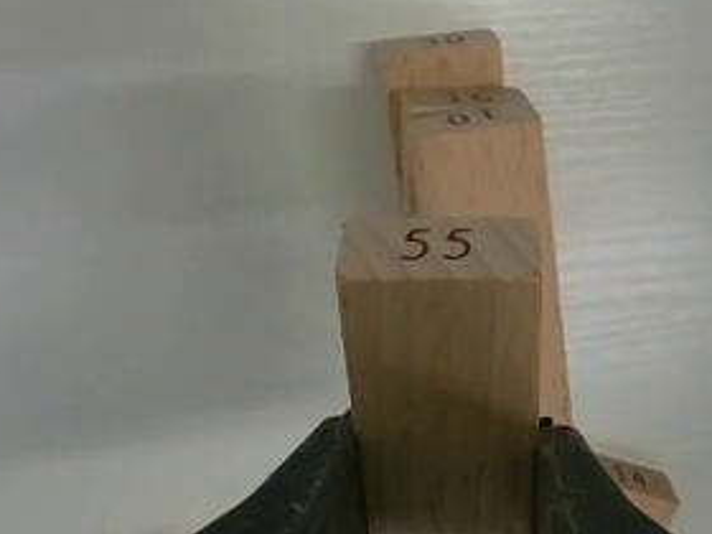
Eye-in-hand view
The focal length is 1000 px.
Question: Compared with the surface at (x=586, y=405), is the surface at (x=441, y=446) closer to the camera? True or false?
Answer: true

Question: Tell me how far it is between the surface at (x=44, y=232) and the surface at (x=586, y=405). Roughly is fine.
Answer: 0.13 m

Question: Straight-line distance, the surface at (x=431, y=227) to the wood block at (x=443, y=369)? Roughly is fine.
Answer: 0.02 m

